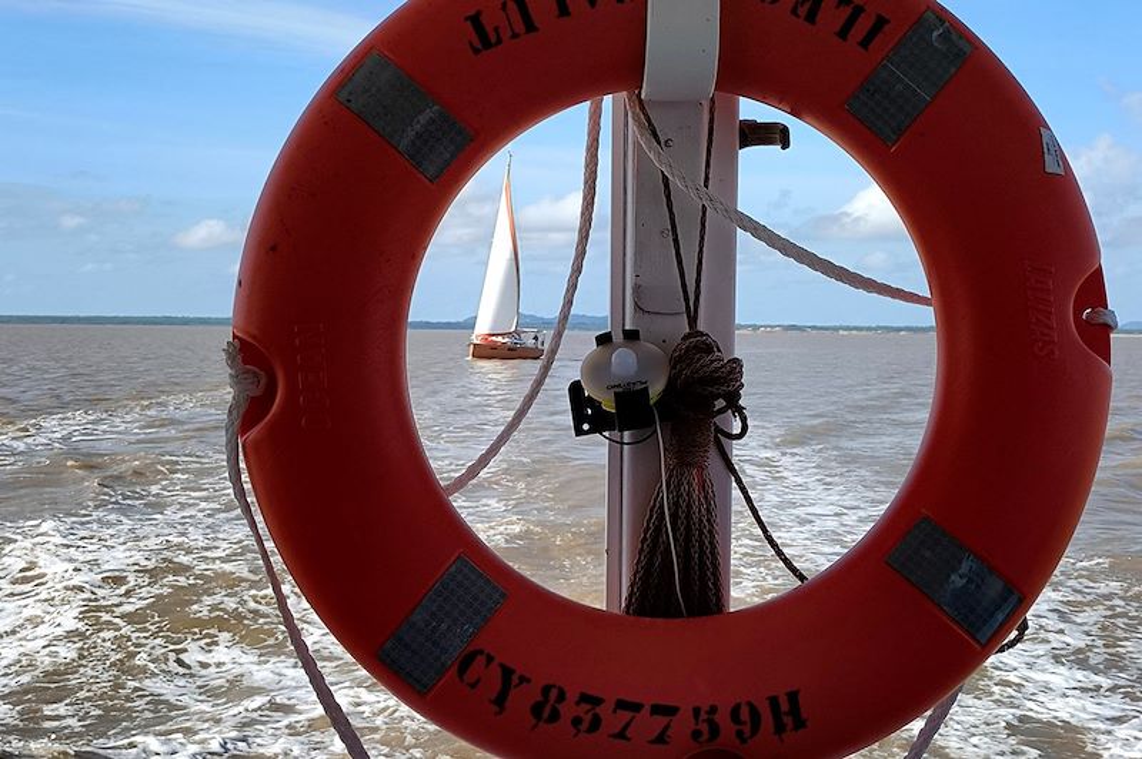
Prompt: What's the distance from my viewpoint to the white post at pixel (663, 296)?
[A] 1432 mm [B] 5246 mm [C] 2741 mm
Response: [A] 1432 mm

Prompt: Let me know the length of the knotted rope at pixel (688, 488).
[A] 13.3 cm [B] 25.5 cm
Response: [B] 25.5 cm

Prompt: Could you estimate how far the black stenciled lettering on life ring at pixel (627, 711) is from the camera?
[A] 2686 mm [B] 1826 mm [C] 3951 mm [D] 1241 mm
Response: [D] 1241 mm

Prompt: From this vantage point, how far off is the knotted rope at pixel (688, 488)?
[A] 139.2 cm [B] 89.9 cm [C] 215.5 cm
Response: [A] 139.2 cm

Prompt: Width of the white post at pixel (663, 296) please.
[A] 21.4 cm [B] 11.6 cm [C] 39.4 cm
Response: [B] 11.6 cm

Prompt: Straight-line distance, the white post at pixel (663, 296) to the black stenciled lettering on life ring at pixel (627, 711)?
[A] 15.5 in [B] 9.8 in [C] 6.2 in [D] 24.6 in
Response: [A] 15.5 in

